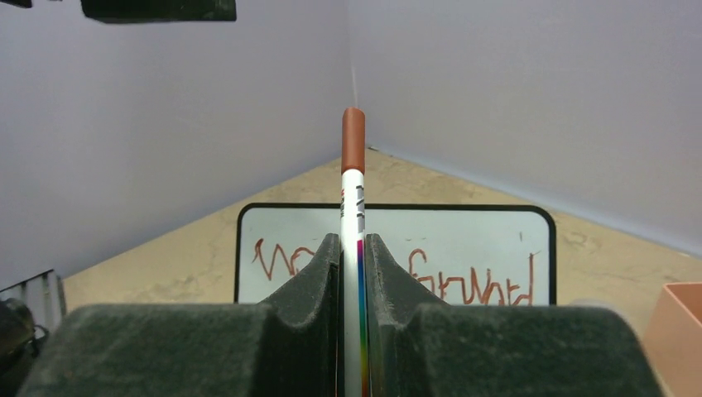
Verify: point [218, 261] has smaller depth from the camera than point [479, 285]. No
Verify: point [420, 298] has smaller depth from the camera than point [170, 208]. Yes
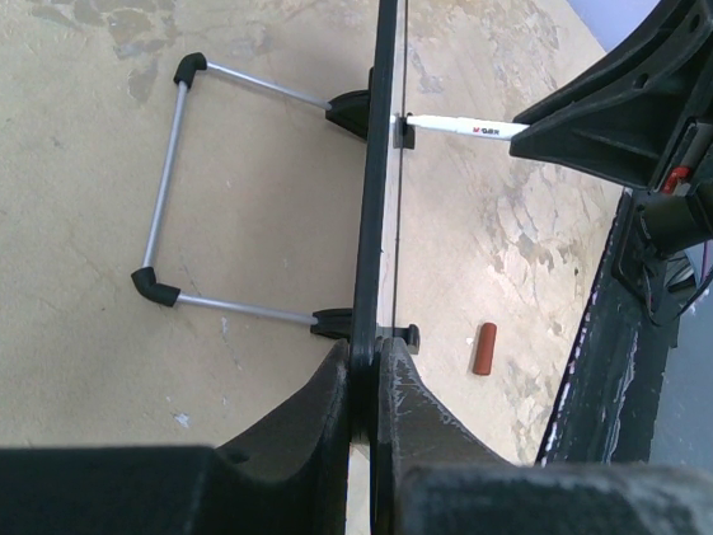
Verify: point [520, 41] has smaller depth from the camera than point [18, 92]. No
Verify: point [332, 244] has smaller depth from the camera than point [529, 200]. Yes
